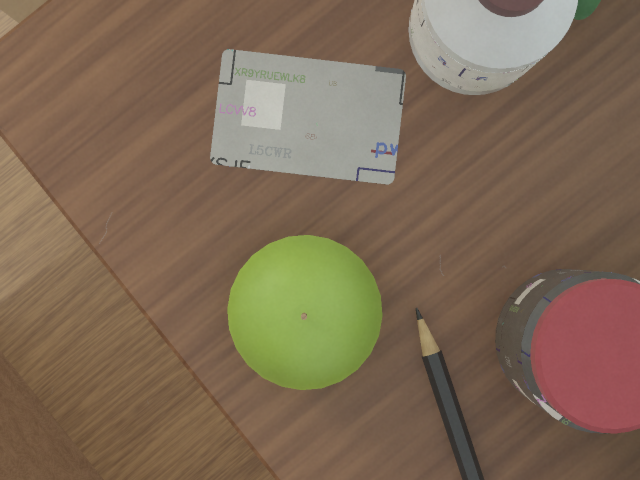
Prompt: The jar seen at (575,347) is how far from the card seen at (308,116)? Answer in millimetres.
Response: 176 millimeters

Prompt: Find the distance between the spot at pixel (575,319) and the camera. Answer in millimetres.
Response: 497 millimeters

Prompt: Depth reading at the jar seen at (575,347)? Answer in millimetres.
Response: 497 millimeters

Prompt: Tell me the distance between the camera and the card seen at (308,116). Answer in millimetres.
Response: 599 millimeters

